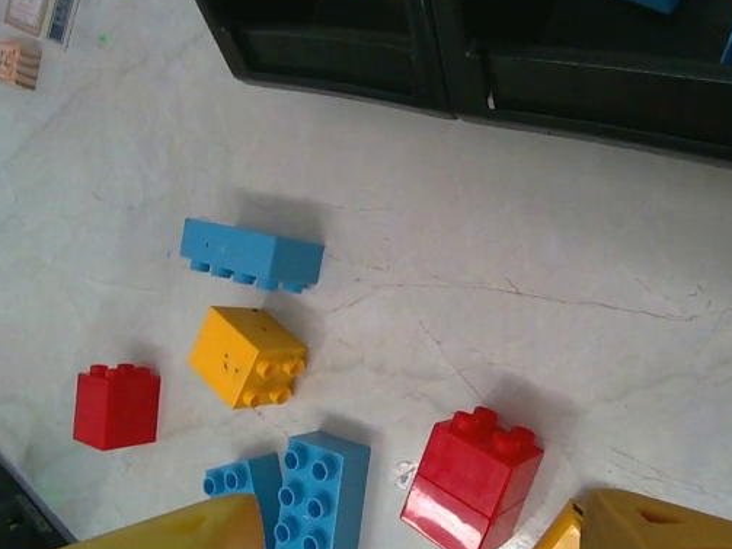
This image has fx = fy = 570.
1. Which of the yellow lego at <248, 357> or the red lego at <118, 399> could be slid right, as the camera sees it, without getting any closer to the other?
The yellow lego.
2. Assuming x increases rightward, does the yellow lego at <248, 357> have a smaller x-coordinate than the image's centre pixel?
Yes.
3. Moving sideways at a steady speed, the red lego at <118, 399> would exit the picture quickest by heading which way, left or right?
Left.
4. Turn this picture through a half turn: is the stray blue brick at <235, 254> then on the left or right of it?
Right.
